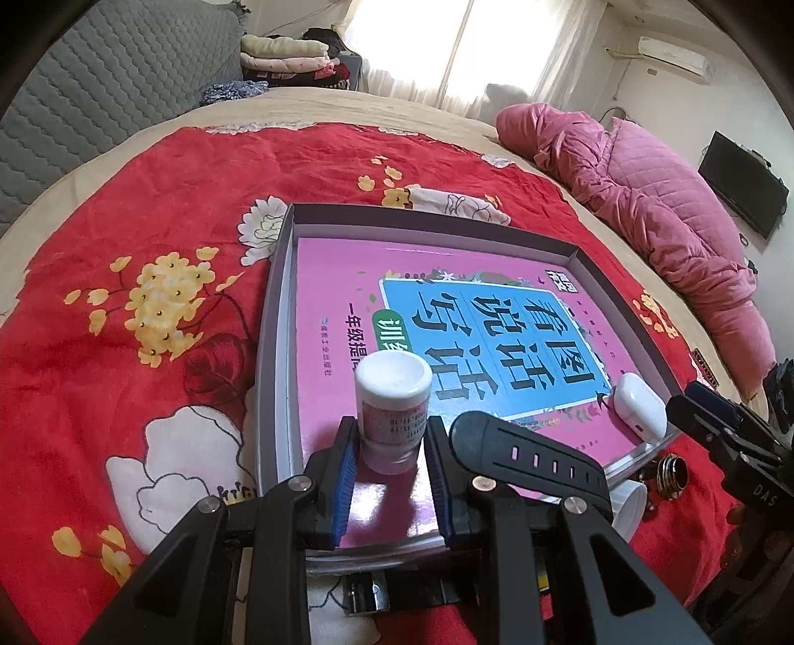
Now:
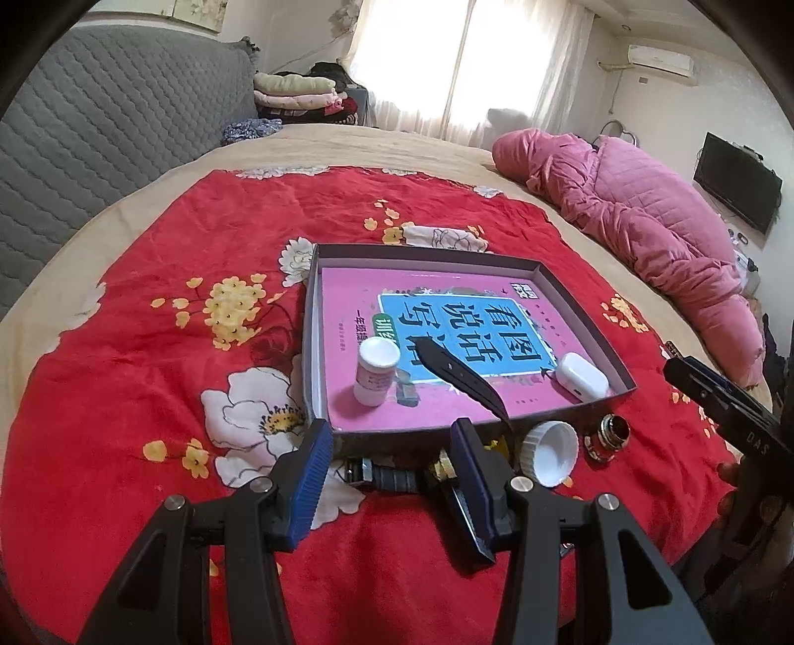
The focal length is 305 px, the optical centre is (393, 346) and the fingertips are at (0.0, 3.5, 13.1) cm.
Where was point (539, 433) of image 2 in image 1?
[618, 505]
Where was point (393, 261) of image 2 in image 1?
[399, 231]
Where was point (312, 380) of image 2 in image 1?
[277, 434]
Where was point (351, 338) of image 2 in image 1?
[340, 353]
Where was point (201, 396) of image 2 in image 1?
[106, 467]
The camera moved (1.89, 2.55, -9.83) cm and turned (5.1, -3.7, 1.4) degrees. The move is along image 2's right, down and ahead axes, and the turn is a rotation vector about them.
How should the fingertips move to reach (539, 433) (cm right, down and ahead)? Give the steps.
Same point in image 1: (618, 505)
Lens distortion: too large to triangulate
Estimated depth ≈ 19.2 cm
Right of the camera ≈ 10.3 cm
Down from the camera ≈ 6.1 cm
From the fingertips = (right, down, depth) − fingertips = (10.3, 6.1, 19.2) − (0.0, 3.5, 13.1) = (10.3, 2.6, 6.1) cm
Is that point where the fingertips would close? no
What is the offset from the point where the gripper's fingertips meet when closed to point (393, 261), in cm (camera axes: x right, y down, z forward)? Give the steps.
Same point in image 1: (399, 231)
Lens distortion: small
With the camera's turn undone = (399, 231) rotated by (-5.1, 3.7, -1.4) degrees = (416, 260)
Disparity in x = 416 − 393 = 23 px
Pixels from centre = 416 − 393 = 23 px
Depth = (focal length × move right − pixels from centre × move ahead) ÷ disparity = (305 × 1.89 − 23 × (-9.83)) ÷ 23 = (576.45 − (-226.09)) ÷ 23 = 802.54 ÷ 23 = 34.9 cm
Right of the camera ≈ 0.0 cm
Down from the camera ≈ -10.0 cm
From the fingertips = (right, down, depth) − fingertips = (0.0, -10.0, 34.9) − (0.0, 3.5, 13.1) = (0.0, -13.5, 21.8) cm
Is that point where the fingertips would close? no
